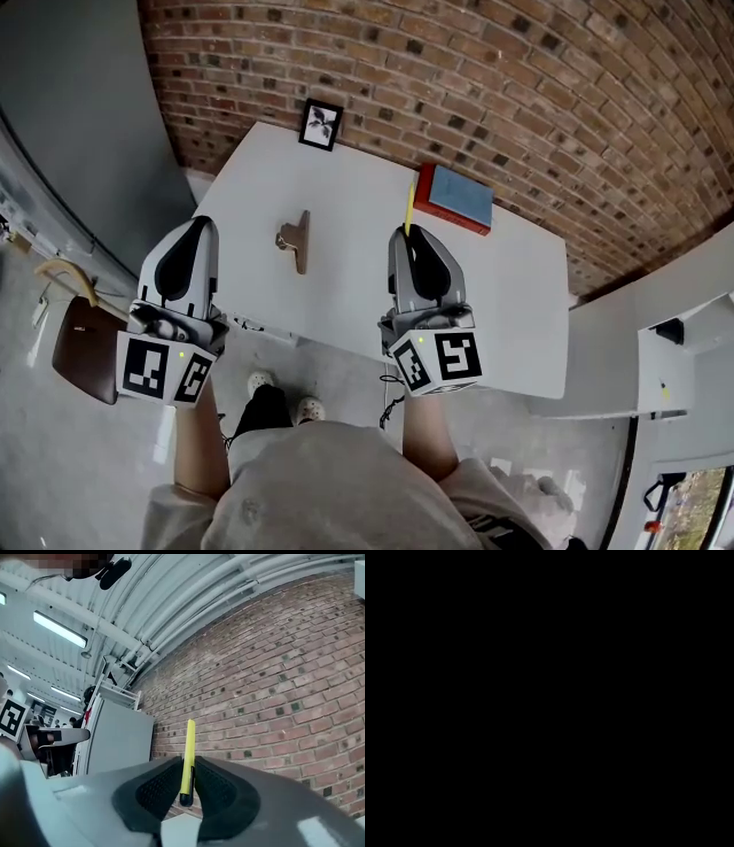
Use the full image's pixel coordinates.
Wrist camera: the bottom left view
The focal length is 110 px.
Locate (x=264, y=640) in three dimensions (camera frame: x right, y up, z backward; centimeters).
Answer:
(57.1, 42.3, -59.3)

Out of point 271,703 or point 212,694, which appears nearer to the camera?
point 271,703

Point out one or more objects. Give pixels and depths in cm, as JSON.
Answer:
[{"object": "knife", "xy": [188, 752], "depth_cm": 11.4}]

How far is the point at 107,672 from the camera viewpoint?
2.150m

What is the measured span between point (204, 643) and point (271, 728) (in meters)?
1.000

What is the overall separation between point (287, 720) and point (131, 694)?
5.612 feet

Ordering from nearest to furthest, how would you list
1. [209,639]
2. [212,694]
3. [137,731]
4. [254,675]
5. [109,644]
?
[254,675] < [212,694] < [137,731] < [209,639] < [109,644]

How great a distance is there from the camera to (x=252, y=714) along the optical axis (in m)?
0.525

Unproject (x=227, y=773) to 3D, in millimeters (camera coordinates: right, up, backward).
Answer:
(32, -52, -66)

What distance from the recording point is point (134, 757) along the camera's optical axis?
0.806 metres

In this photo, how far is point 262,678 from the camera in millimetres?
541

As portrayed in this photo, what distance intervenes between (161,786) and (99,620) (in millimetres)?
2071

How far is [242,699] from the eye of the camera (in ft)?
1.941

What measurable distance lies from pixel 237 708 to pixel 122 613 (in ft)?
6.667

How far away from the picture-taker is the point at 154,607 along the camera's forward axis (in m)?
1.303

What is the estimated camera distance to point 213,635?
1.012 metres

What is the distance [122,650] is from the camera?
77.74 inches

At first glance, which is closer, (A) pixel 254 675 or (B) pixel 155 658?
(A) pixel 254 675
